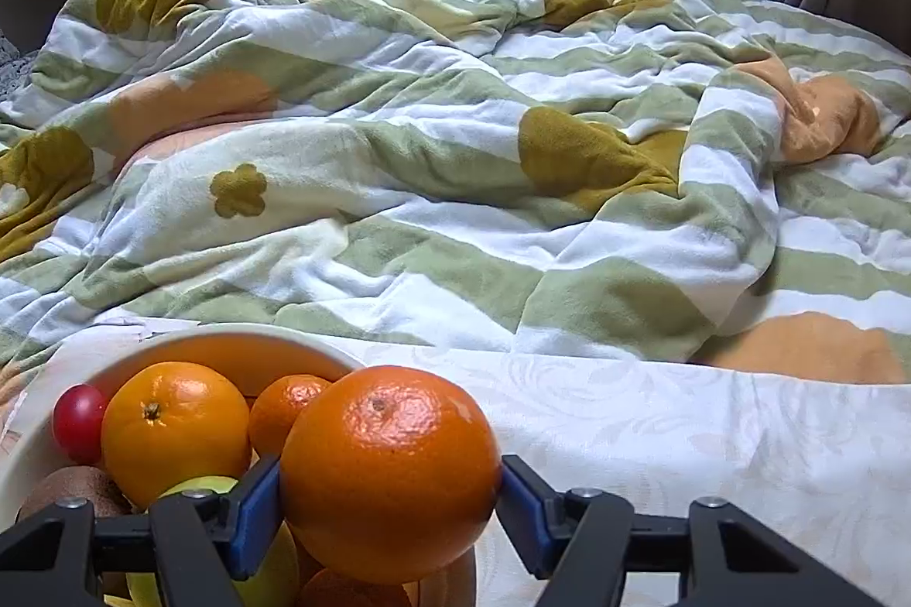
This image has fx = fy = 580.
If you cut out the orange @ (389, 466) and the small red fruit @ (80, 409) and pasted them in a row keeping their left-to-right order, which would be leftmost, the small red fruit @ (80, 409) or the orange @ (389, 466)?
the small red fruit
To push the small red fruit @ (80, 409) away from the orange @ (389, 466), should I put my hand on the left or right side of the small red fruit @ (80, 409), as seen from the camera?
right
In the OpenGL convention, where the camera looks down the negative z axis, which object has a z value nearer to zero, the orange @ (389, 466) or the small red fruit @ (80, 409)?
the orange
